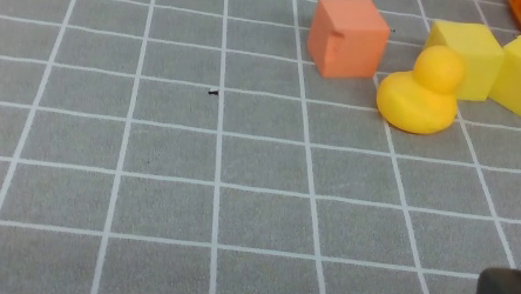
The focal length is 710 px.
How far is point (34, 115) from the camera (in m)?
0.380
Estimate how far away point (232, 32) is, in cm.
47.6
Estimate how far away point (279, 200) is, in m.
0.365
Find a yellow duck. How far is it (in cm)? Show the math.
Position in the image: (415, 100)
Edges: (389, 121), (464, 68)
Apparent span = sqrt((464 - 389)^2 + (121 - 68)^2) = 92 px
Actual span: about 5.4 cm
Depth = focal length * actual span / apparent span = 710 * 5.4 / 92 = 41.7 cm
